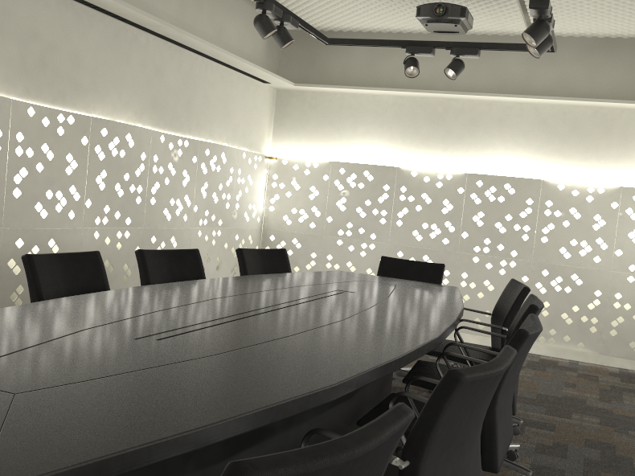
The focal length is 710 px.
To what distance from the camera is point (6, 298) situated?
3768 mm

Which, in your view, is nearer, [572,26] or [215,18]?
[572,26]

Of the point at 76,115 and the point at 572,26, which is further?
the point at 572,26

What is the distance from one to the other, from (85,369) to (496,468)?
1.24 meters

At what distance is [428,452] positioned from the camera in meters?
1.49

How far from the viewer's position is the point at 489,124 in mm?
5838

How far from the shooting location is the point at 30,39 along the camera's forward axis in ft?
12.5

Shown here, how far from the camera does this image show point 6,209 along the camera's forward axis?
12.2ft

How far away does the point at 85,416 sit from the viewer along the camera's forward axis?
49.6 inches

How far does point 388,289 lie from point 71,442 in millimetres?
2588

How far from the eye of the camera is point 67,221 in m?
4.10

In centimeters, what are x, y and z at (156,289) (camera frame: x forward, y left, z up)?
(283, 63, -20)

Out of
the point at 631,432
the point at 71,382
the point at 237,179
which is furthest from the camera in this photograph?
the point at 237,179

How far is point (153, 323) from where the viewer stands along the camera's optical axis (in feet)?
7.01

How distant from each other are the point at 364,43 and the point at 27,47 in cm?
195

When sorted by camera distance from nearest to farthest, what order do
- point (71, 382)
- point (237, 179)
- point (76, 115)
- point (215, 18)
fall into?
1. point (71, 382)
2. point (76, 115)
3. point (215, 18)
4. point (237, 179)

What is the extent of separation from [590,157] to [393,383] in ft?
8.48

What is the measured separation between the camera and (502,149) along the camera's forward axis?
228 inches

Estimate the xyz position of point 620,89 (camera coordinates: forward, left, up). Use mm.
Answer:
(5462, -2362, 1155)

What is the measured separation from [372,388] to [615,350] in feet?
10.8

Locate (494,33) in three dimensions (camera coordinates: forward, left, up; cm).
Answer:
(550, -137, 159)

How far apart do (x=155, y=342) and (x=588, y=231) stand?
436 cm

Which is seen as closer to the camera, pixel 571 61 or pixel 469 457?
pixel 469 457
